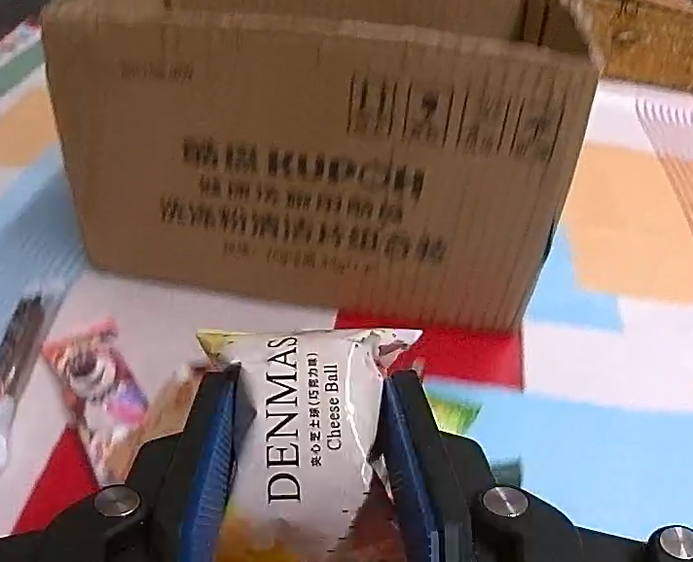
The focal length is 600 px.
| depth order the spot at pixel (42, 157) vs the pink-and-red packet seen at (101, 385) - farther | the spot at pixel (42, 157) |
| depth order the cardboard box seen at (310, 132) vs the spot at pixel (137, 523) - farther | the cardboard box seen at (310, 132) |
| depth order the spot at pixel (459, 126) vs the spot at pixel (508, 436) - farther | the spot at pixel (508, 436) |
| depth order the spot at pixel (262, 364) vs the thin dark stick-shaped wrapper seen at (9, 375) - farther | the thin dark stick-shaped wrapper seen at (9, 375) |
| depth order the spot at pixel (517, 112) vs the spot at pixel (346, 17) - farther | the spot at pixel (346, 17) |
